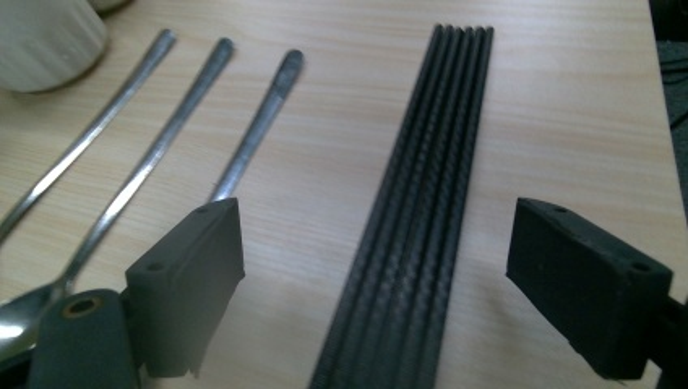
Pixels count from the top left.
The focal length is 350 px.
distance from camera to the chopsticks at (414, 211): 5.1 inches
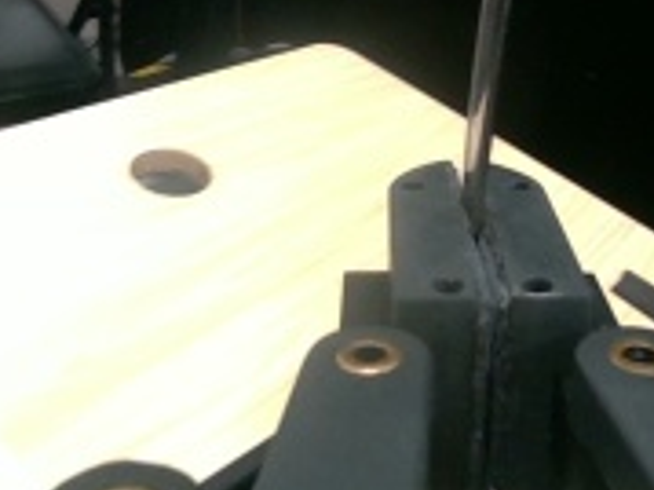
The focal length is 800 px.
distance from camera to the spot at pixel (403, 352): 2.8 inches
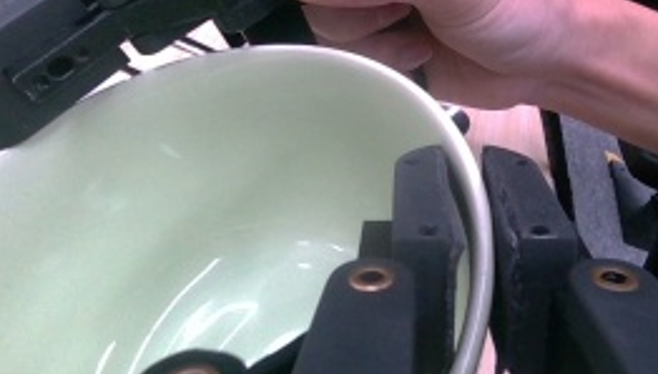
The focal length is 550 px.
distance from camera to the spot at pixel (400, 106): 4.8 inches
